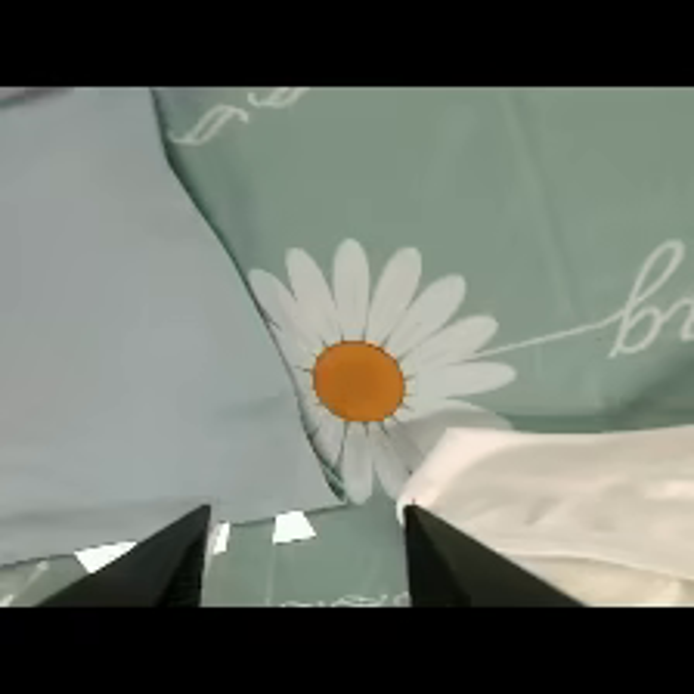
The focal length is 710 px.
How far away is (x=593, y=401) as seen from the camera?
26.9 cm

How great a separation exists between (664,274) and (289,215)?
133 millimetres

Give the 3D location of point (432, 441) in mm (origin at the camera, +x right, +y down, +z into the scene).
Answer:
(55, 23, 297)

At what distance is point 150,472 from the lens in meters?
0.36

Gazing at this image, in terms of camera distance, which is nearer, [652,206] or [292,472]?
[652,206]

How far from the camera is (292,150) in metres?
0.26

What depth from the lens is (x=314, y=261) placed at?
0.28m

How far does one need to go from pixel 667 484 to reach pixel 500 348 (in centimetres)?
7.6

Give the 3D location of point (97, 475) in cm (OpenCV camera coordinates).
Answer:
(-10.6, 4.6, 36.9)

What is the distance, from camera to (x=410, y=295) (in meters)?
0.27

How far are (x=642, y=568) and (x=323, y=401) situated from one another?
0.464ft

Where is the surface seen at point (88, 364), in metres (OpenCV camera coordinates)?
(-0.100, -0.011, 0.333)

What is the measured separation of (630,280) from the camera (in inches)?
9.69

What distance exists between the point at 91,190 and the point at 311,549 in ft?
0.64

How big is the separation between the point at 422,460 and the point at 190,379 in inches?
4.28

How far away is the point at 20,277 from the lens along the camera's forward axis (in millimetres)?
320

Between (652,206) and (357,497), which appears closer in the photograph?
(652,206)

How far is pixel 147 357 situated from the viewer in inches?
12.65

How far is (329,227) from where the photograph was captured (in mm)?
267

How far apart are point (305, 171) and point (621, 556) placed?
0.621 feet
